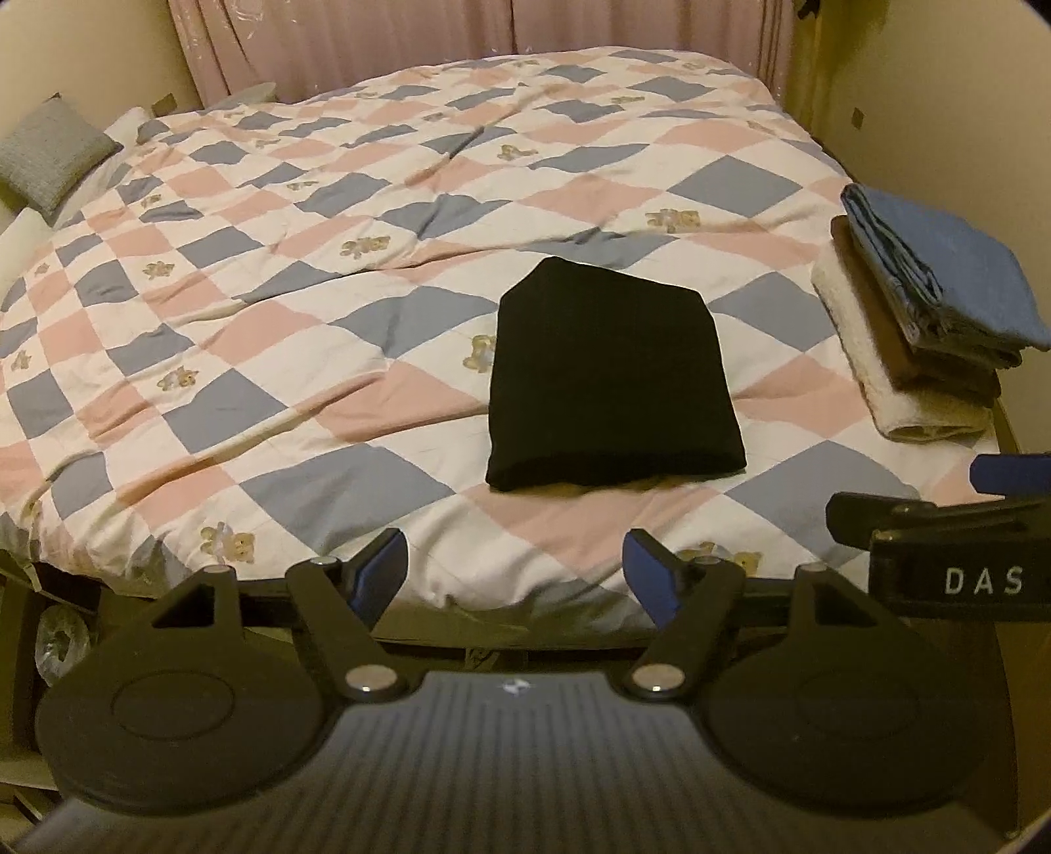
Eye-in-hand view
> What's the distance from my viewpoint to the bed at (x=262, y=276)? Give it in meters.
~0.714 m
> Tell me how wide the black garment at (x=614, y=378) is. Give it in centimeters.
~23.5 cm
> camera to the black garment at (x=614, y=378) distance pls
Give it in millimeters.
~456 mm
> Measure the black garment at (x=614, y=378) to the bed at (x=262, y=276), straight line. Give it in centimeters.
~61.1 cm
